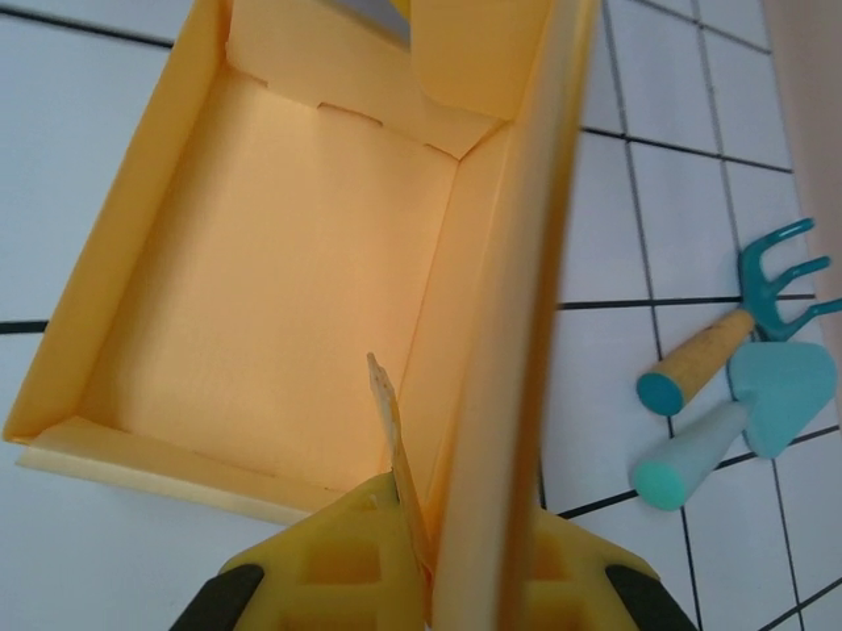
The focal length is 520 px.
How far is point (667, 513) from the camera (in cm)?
27.9
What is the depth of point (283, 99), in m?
0.20
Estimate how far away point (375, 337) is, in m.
0.20
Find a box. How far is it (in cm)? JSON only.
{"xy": [308, 216], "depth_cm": 19.6}
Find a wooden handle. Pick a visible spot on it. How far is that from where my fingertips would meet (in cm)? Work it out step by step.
Where the fingertips would meet: at (432, 512), depth: about 9.3 cm
Wooden handle: at (679, 375), depth: about 26.5 cm
Forward = object depth - fingertip depth = 26.5 - 9.3 = 17.2 cm
Right of the fingertips: about 13.1 cm
Down from the fingertips: about -0.7 cm
Straight-line distance = sqrt(forward^2 + right^2 + down^2) = sqrt(17.2^2 + 13.1^2 + (-0.7)^2) = 21.6 cm
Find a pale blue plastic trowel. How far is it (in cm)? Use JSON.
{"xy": [782, 380], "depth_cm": 32.7}
